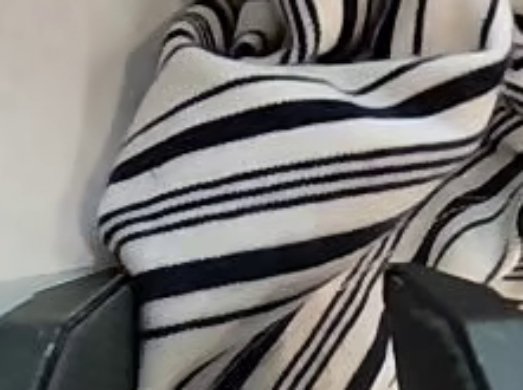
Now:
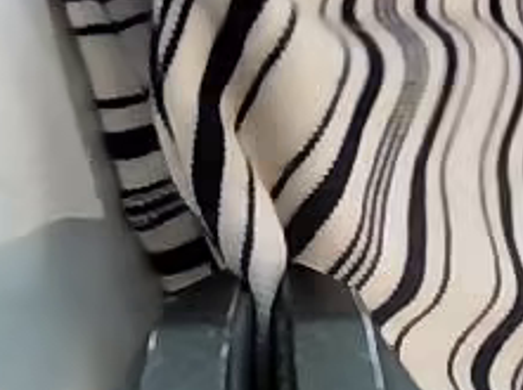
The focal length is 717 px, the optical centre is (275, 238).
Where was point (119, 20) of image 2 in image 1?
moved
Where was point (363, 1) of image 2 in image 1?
moved
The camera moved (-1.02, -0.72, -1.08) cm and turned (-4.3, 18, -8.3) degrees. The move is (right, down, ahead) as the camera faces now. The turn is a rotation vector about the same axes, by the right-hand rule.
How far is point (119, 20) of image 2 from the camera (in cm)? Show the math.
Same point in image 1: it moved, so can't triangulate
Depth by eye ≈ 10.6 cm
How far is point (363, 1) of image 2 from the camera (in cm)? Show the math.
Same point in image 1: it moved, so can't triangulate
Depth by eye ≈ 10.8 cm
